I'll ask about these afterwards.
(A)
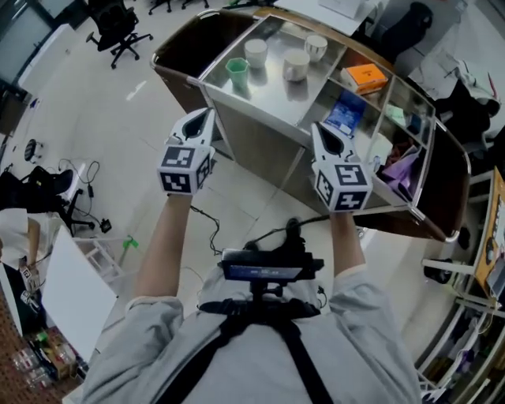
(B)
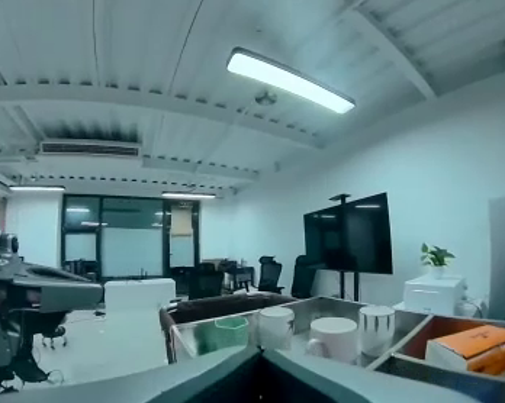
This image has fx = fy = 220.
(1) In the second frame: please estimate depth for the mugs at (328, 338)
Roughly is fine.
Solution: 0.3 m
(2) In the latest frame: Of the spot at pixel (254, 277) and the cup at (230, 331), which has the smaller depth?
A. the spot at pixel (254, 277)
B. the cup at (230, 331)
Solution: B.
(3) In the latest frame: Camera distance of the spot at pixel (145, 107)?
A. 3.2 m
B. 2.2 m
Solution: B.
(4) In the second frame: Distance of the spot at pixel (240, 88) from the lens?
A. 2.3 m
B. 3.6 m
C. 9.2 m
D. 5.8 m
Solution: A.
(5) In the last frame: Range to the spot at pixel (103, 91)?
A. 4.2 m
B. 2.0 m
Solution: B.
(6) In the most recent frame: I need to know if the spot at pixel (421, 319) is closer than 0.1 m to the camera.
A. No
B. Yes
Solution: A.
